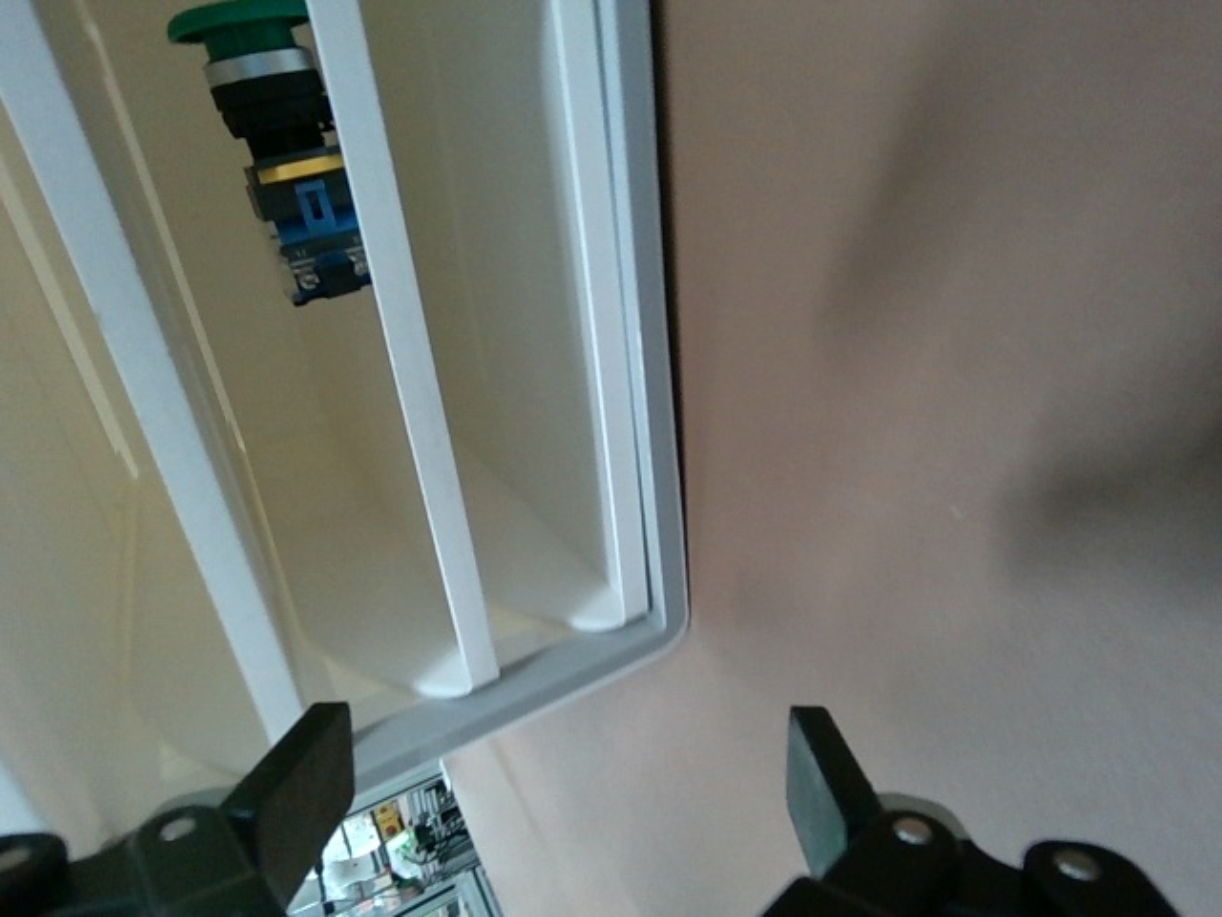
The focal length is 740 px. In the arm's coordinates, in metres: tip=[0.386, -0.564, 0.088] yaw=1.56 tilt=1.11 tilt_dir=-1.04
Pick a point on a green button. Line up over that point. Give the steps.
Green button: pixel (285, 165)
Going straight down, the gripper lands at: (873, 593)
Error right in the image ≈ -0.128 m
Error up in the image ≈ 0.106 m
Image right, in the arm's axes = (cos(yaw), sin(yaw)) = (cos(1.56), sin(1.56)) = (0.011, 1.000)
Image up, in the arm's axes = (-sin(yaw), cos(yaw)) = (-1.000, 0.011)
Move = error right × image right + error up × image up = -0.128 × (0.011, 1.000) + 0.106 × (-1.000, 0.011) = (-0.107, -0.127) m
New position = tip + move = (0.386, -0.564) + (-0.107, -0.127) = (0.279, -0.691) m
Length of the move = √((-0.107)² + (-0.127)²) = 0.166 m
Already lined up (within 0.02 m)? 0.166 ≥ 0.02, so no
